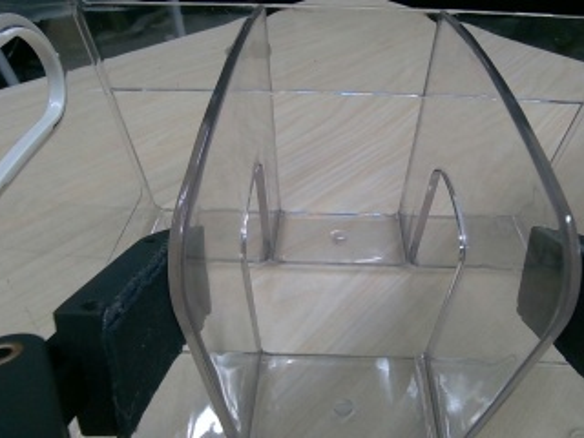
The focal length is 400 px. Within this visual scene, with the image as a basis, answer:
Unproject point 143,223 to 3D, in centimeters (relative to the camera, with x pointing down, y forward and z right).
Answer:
(0.3, 25.6, -9.2)

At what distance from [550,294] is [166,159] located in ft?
0.896

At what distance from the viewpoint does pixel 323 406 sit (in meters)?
0.174

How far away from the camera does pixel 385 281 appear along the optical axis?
21.6 cm

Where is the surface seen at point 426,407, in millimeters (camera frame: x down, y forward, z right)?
(83, 169, 59)

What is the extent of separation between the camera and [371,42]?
0.178 m

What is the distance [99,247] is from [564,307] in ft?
0.782

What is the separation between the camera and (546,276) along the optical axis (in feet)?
0.256

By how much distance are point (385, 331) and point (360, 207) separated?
88mm

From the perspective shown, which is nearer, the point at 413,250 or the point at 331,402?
the point at 331,402

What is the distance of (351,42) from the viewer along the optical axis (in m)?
0.180

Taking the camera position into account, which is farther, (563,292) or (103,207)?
(103,207)

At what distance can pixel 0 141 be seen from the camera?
32.7 centimetres

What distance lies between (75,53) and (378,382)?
0.207 meters

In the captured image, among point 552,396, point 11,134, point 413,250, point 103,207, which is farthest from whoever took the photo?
point 11,134

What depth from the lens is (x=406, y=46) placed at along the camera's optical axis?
176 millimetres

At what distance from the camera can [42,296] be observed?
22.1 centimetres
